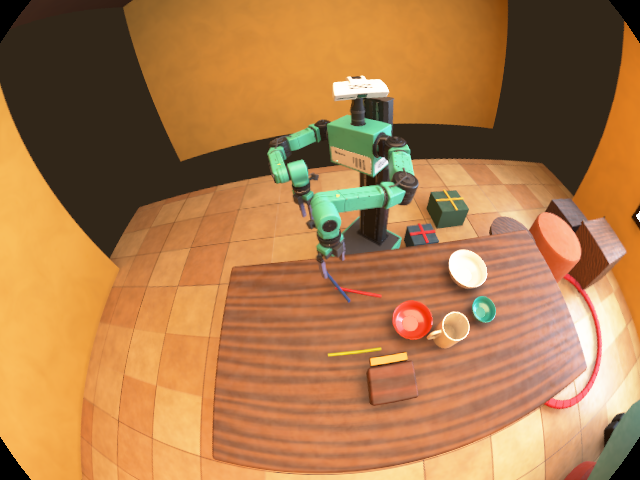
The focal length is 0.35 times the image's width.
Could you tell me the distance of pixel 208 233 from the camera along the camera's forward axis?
2.254 meters

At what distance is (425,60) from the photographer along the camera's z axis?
2.613 m

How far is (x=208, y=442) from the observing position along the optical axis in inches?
37.52

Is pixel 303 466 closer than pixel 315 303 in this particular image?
Yes

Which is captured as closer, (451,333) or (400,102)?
(451,333)

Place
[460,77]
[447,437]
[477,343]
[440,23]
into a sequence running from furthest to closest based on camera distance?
[460,77], [440,23], [477,343], [447,437]

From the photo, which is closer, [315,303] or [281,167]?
[281,167]

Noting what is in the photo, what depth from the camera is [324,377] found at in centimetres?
65.1

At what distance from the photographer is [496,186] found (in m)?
2.206

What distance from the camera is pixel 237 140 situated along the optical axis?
369.1 cm

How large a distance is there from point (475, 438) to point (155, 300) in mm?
2511

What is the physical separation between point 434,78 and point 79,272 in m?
5.733

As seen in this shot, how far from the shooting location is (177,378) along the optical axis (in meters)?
1.266

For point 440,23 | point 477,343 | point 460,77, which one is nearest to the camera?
point 477,343

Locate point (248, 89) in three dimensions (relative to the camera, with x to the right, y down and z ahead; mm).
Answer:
(-1164, -2450, 2994)

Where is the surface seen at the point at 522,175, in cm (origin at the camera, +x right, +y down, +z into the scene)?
(301.8, -96.1, 231.9)

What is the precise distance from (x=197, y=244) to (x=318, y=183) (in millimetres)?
1514

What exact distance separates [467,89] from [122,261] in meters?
6.187

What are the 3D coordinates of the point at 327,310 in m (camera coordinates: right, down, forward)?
(0.028, 0.261, 0.812)

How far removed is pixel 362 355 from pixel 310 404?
24.1 centimetres

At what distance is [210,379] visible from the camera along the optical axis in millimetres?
1272

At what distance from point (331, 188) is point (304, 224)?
1.953 feet

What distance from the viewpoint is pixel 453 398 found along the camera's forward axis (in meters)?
0.523
